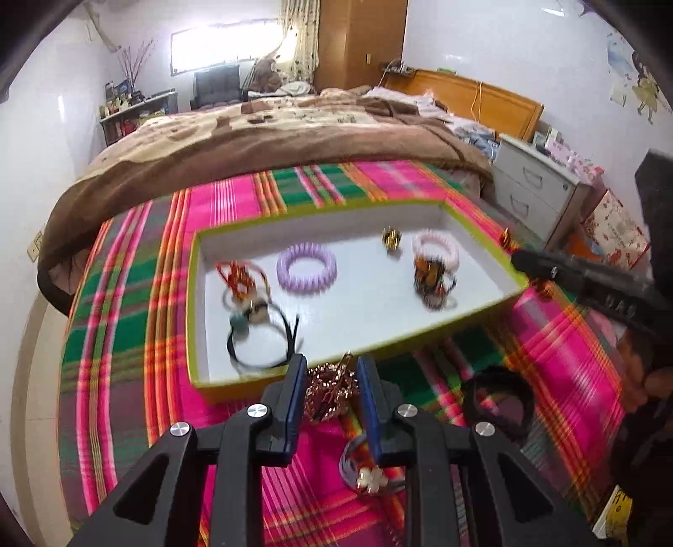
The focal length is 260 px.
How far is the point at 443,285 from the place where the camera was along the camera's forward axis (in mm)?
211

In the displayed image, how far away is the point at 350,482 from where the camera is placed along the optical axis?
0.383 feet

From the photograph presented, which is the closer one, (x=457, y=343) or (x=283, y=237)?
(x=457, y=343)

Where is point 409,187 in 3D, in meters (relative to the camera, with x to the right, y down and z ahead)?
(0.116, -0.165, 0.364)

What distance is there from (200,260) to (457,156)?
0.95m

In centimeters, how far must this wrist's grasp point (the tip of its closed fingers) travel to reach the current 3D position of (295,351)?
5.0

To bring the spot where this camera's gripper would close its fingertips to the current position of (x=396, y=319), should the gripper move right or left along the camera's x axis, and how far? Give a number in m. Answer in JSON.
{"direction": "right", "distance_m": 0.049}

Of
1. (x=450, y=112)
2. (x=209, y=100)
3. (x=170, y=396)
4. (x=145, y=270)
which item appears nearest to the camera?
(x=170, y=396)

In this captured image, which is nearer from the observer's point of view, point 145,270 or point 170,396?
point 170,396

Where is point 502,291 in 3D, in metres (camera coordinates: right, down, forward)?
(0.172, -0.003, 0.224)

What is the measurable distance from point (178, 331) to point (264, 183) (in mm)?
251

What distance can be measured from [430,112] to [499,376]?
1637mm

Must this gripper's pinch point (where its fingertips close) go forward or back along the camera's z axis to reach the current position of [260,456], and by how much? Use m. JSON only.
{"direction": "back", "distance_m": 0.068}

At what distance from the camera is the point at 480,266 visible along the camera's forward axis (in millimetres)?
248

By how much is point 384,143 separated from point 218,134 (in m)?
0.53

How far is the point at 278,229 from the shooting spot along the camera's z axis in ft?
0.77

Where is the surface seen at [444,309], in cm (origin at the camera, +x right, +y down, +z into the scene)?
(9.5, 1.3, 20.6)

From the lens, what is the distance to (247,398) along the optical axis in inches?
5.73

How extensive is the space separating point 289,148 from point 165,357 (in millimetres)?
666

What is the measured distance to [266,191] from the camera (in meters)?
0.32

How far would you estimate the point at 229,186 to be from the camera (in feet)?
1.08

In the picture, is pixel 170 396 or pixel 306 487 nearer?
pixel 306 487

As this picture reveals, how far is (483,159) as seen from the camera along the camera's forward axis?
2.822 feet

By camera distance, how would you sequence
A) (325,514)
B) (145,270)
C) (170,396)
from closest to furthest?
(325,514) < (170,396) < (145,270)

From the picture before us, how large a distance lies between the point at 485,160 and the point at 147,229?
1176 mm

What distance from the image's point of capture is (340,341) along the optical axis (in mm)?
181

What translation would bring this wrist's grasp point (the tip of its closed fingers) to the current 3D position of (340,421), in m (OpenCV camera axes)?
(0.004, 0.043, 0.014)
